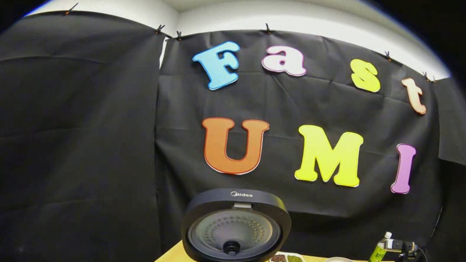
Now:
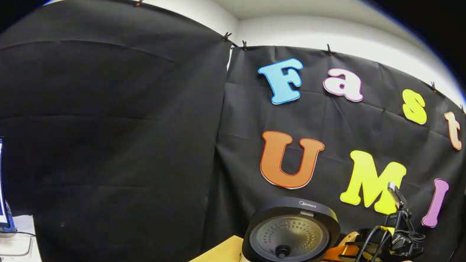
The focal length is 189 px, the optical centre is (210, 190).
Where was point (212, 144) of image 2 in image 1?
[151, 141]
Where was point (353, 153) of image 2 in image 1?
[301, 129]
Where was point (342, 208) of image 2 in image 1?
[299, 186]
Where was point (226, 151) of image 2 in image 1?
[167, 146]
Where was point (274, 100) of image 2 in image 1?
[211, 86]
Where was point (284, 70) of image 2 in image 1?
[219, 54]
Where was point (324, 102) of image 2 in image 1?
[264, 81]
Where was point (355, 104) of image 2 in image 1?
[298, 79]
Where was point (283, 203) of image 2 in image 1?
[211, 197]
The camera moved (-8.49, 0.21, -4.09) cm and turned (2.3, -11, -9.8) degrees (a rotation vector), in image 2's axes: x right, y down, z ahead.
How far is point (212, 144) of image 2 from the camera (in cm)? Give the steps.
Match in image 1: (151, 141)
Lens distortion: too large to triangulate
Estimated depth ≈ 103.2 cm
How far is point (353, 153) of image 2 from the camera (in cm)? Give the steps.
Match in image 1: (301, 129)
Lens distortion: too large to triangulate
Estimated depth ≈ 72.0 cm
